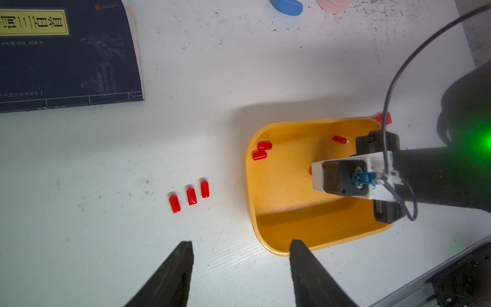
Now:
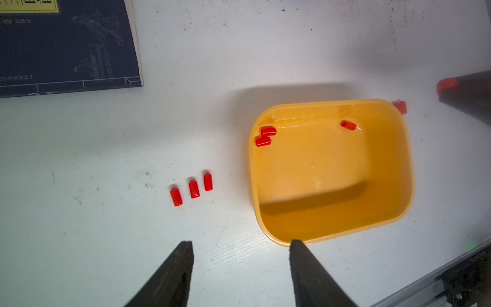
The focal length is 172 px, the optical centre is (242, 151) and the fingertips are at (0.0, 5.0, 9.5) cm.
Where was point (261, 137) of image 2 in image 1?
[258, 151]
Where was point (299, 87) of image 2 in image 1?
[292, 103]
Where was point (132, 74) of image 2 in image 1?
[135, 89]
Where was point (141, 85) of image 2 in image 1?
[143, 99]
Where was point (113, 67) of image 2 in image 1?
[117, 83]
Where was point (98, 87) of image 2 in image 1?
[102, 101]
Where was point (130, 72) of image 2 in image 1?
[132, 87]
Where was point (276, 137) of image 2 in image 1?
[272, 151]
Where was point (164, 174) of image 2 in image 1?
[163, 182]
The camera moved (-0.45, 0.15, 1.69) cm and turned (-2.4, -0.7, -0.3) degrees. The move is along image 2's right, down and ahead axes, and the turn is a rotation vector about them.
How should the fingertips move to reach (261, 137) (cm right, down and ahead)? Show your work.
Match in image 1: (258, 151)
Lens distortion: small
Corrected for the turn = (258, 151) rotated by (2.4, 0.7, 0.3) degrees = (260, 144)
Parallax in y = 144 - 137 = 7 px, too small to triangulate
Estimated depth ≈ 27.1 cm
Right of the camera ≈ 3.0 cm
Down from the camera ≈ -2.0 cm
From the fingertips = (right, down, depth) - fingertips = (3.0, -2.0, 27.1) - (0.0, 5.0, 9.5) = (3.0, -7.0, 17.6) cm
Between the fingers? no
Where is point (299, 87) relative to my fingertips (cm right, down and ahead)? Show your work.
Match in image 1: (292, 103)
Lens distortion: small
Corrected for the turn = (292, 103) rotated by (2.4, 0.7, 0.3) degrees = (295, 95)
Parallax in y = 95 - 87 = 8 px, too small to triangulate
Estimated depth ≈ 29.3 cm
Right of the camera ≈ 9.6 cm
Down from the camera ≈ -10.1 cm
From the fingertips = (right, down, depth) - fingertips = (9.6, -10.1, 29.3) - (0.0, 5.0, 9.5) = (9.6, -15.1, 19.8) cm
Between the fingers? no
